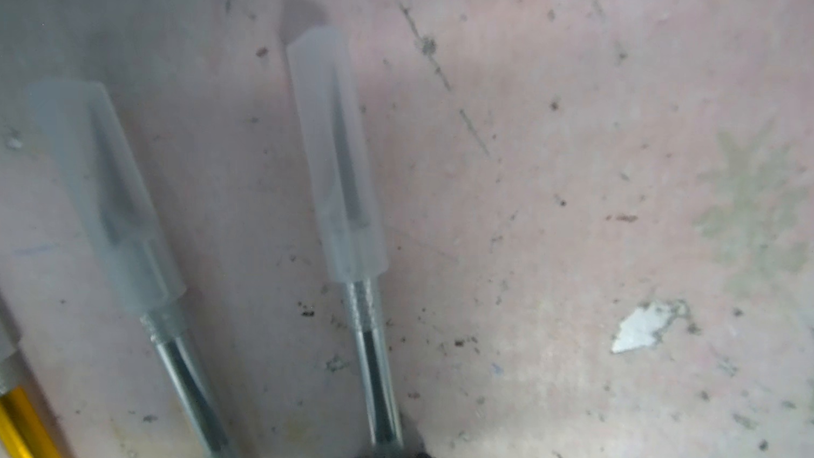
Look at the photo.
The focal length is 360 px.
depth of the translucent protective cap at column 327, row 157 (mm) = 71
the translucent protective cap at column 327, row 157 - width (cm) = 1.2
